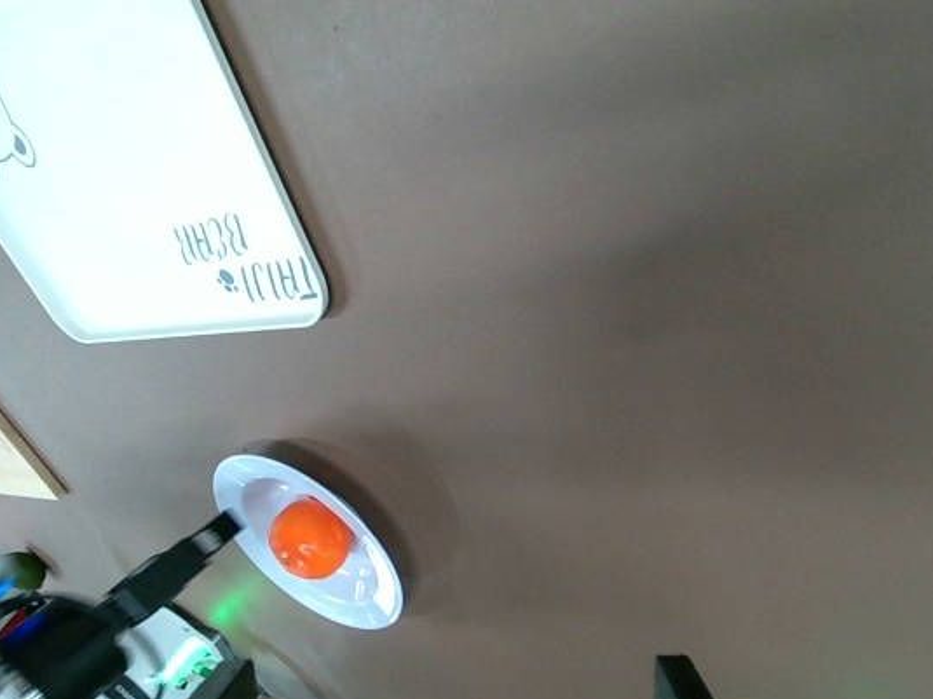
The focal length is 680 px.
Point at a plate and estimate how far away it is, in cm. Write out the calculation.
Location: (251, 487)
Endpoints: (227, 460), (390, 622)
Size in pixels = sqrt((390 - 227)^2 + (622 - 460)^2) = 230 px
Physical size ≈ 21.4 cm
Depth = focal length * physical size / size in pixels = 680 * 21.4 / 230 = 63.3 cm
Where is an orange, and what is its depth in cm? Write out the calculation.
Location: (311, 539)
Endpoints: (282, 512), (337, 568)
Size in pixels = sqrt((337 - 282)^2 + (568 - 512)^2) = 78 px
Physical size ≈ 7.1 cm
Depth = focal length * physical size / size in pixels = 680 * 7.1 / 78 = 61.9 cm
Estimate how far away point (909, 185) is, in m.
0.269
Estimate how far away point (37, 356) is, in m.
0.753
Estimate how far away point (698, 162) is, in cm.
30.2
